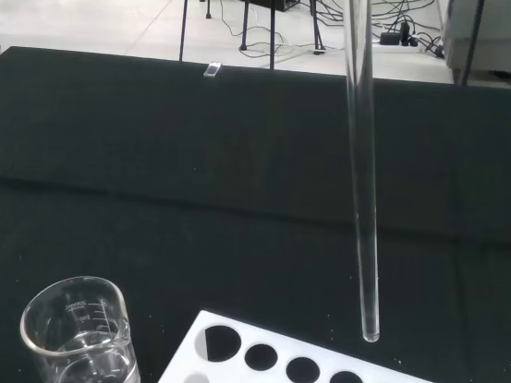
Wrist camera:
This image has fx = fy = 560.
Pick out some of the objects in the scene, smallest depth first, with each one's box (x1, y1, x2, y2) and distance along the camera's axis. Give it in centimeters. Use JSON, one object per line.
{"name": "white power strip", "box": [372, 43, 423, 54], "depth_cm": 258.5}
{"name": "black power adapter", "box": [399, 22, 410, 46], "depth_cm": 260.5}
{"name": "black power adapter", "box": [380, 32, 401, 45], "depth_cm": 264.1}

